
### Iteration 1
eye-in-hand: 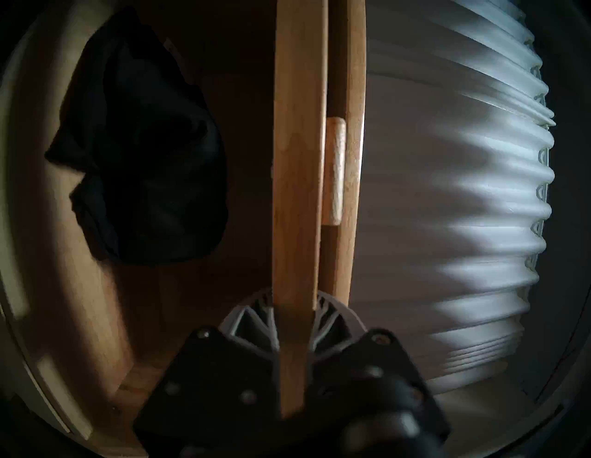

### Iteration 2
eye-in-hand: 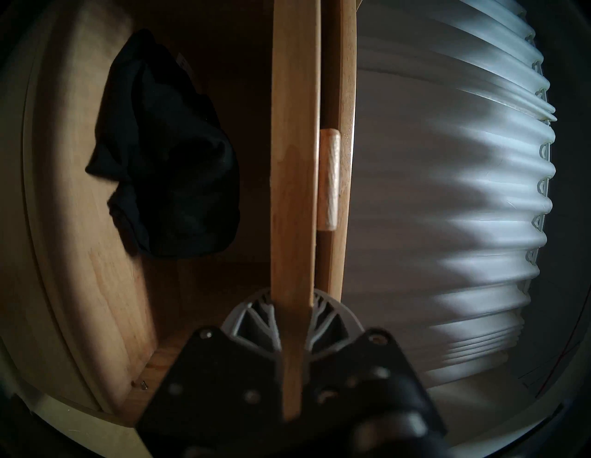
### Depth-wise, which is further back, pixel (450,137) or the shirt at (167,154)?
Pixel (450,137)

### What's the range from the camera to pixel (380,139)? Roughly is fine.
1015 mm

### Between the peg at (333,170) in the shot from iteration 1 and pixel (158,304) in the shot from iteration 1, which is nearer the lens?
The peg at (333,170) in the shot from iteration 1

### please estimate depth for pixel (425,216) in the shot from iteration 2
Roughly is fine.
1141 mm

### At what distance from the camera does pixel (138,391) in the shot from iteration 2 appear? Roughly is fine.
176 mm

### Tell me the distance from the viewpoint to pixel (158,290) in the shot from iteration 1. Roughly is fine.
257 mm

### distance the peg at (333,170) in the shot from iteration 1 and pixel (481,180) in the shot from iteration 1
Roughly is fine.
1445 mm

